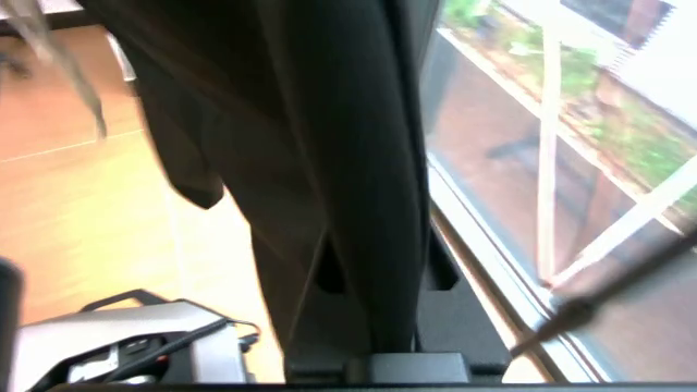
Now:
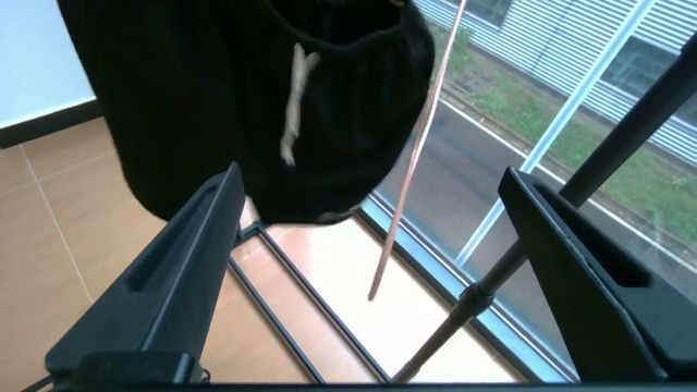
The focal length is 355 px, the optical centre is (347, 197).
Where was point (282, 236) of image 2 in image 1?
hidden
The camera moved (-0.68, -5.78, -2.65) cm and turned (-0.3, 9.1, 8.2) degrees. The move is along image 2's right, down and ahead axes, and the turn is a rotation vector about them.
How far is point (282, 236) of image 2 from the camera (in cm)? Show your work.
Same point in image 1: hidden, so can't triangulate
Depth by eye ≈ 132.9 cm
